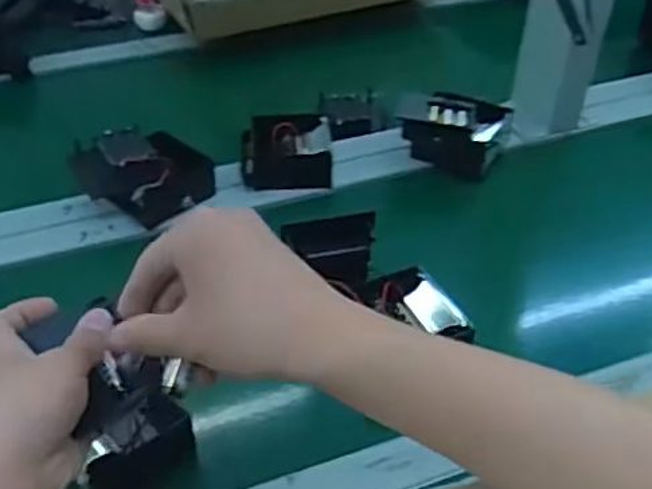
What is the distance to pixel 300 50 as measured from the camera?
118.2 centimetres

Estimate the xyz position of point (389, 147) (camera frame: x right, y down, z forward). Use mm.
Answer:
(66, -103, 827)

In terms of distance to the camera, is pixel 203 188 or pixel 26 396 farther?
pixel 203 188

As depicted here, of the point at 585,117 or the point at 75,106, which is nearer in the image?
the point at 585,117

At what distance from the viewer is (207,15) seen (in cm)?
102.0

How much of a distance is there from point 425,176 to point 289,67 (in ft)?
1.407

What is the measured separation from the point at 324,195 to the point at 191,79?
45.3 cm

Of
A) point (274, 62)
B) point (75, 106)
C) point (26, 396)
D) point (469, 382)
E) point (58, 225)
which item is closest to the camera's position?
point (469, 382)

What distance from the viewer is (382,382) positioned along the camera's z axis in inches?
13.77

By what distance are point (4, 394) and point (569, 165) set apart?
0.738 metres

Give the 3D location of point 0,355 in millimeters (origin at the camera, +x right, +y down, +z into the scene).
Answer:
(-178, 61, 406)

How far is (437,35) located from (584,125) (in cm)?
40.5

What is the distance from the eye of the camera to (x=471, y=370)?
345 mm

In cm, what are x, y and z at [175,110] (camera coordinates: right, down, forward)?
(-22.3, -19.6, 113.6)

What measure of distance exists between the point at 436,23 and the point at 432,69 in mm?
73

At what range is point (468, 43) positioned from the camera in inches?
48.55

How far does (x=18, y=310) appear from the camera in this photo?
1.546ft

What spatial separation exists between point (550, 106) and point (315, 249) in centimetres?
38.5

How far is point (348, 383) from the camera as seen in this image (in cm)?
35.0

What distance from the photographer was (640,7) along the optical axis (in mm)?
1073

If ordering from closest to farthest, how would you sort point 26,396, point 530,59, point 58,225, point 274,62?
point 26,396, point 58,225, point 530,59, point 274,62

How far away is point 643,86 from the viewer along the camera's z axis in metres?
0.948
